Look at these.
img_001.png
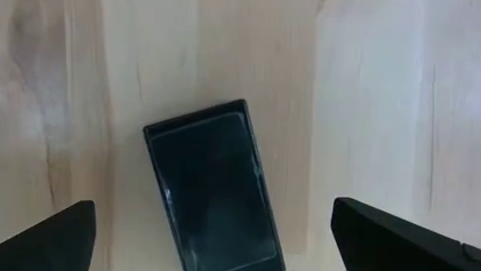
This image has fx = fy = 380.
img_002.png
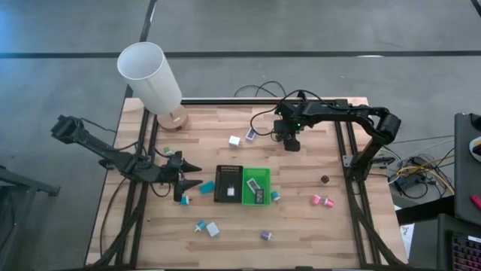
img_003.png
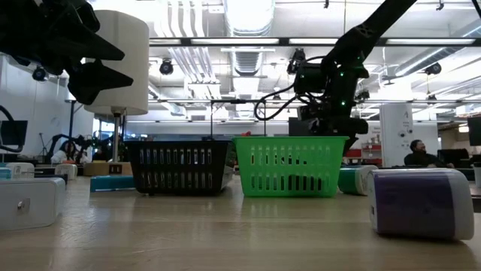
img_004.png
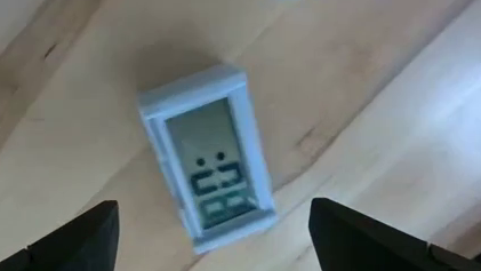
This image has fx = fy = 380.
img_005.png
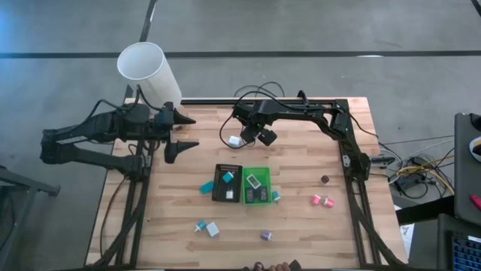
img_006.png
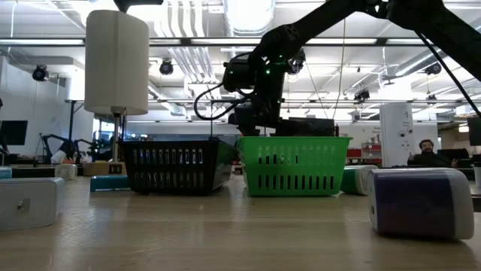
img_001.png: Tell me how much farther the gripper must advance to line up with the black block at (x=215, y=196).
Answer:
0.5 in.
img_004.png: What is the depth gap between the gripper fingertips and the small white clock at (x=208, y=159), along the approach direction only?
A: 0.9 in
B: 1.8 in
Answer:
A
